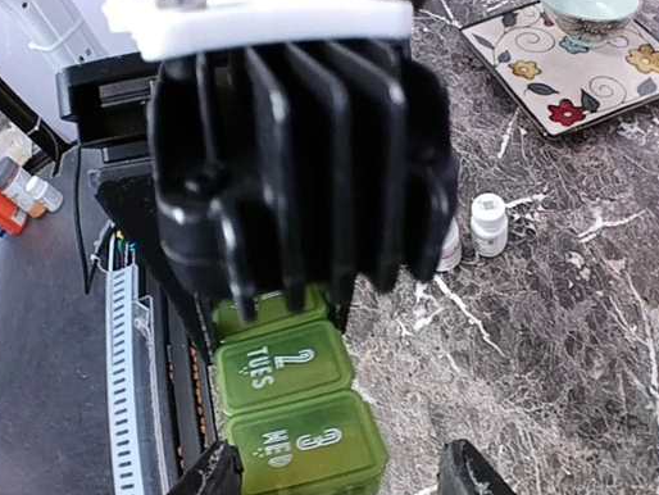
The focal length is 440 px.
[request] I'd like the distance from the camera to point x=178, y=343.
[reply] 40.7 cm
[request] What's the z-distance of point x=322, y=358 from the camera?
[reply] 13.1 cm
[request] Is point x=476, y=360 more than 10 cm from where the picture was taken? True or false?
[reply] True
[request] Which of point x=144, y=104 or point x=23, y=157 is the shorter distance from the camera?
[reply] Point x=144, y=104
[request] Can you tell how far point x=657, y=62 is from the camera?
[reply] 35.7 cm
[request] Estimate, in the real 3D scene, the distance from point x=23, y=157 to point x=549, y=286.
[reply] 93.4 cm
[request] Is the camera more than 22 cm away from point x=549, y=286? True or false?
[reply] True
